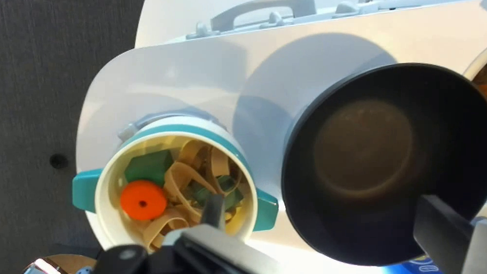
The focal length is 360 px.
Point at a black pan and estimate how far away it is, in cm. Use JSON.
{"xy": [392, 162], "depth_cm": 33.2}
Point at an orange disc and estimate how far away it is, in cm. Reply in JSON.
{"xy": [143, 194], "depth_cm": 28.7}
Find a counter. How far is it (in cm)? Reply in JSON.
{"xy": [165, 78], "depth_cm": 31.9}
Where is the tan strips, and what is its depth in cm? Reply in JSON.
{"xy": [220, 163], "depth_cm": 27.3}
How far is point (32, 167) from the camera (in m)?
1.554
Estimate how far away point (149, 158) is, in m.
0.288
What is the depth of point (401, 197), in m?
0.327
